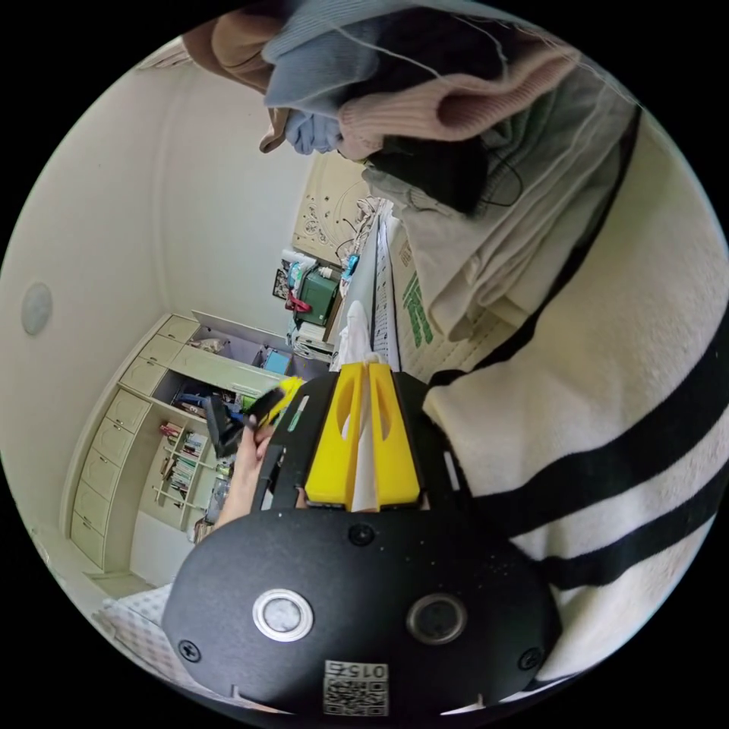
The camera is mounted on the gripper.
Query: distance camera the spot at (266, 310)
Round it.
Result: 3.0 m
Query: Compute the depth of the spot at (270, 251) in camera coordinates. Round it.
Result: 2.4 m
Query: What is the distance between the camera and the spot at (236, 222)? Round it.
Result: 2.0 m
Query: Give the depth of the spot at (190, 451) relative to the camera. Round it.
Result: 2.3 m
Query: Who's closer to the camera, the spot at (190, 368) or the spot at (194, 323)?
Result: the spot at (190, 368)
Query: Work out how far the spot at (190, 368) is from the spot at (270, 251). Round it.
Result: 2.0 m
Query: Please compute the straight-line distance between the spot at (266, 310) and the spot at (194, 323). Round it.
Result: 1.5 m
